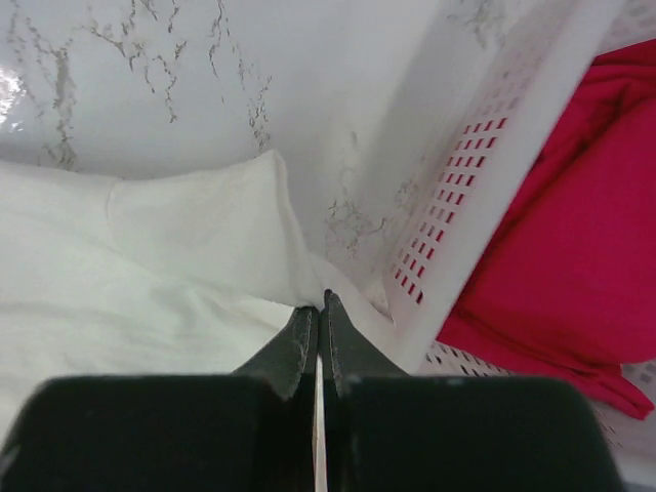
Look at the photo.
1. How far does the spot at column 402, row 386 lie from the point of view of this shot in centimeters? Tell me briefly.
Around 3.3 cm.
2. How far does the spot at column 395, row 275 lie from the point of view of this shot in centimeters? Tell me briefly.
Around 24.3 cm.
3. How far does the spot at column 404, row 302 lie from the point of view of this shot in centimeters? Tell me briefly.
Around 20.5 cm.
4. How far does the spot at column 357, row 95 lie from the point of view of this shot in centimeters? Tell me briefly.
Around 23.5 cm.
5. How far does the spot at column 648, row 205 lie from the point of view of this shot in centimeters? Tell me briefly.
Around 26.0 cm.
